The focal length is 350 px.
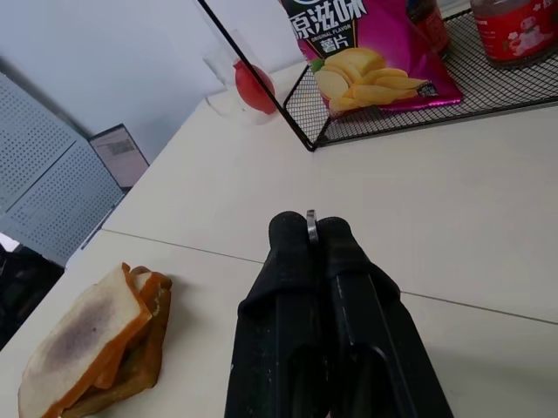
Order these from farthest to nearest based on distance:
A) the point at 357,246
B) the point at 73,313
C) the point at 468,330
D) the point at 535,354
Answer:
the point at 73,313 → the point at 468,330 → the point at 535,354 → the point at 357,246

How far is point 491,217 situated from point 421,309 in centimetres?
7.7

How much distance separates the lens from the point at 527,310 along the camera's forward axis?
0.176m

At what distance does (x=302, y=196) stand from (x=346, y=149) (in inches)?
2.72

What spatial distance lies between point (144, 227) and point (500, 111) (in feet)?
1.642

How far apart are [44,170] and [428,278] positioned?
1612mm

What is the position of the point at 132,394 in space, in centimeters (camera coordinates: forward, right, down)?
(31.2, -13.3, 17.3)

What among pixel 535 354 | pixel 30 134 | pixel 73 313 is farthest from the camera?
pixel 30 134

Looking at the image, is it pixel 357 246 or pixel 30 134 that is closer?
pixel 357 246

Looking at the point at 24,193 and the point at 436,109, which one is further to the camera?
the point at 24,193

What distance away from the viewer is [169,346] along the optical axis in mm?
328

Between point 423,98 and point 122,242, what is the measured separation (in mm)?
500

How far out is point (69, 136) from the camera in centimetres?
145.4

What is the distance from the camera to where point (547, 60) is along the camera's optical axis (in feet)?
0.890

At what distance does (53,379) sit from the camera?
0.300 metres

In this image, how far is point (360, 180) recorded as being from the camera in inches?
12.45

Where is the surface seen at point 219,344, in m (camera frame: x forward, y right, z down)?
(0.291, -0.048, 0.116)

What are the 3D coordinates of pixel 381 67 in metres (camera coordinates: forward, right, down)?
(0.289, 0.091, -0.121)

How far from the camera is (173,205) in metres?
0.544

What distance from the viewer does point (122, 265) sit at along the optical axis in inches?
14.64

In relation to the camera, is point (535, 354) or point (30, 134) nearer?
point (535, 354)

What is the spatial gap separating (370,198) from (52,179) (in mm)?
1538

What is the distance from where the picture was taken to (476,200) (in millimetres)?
234
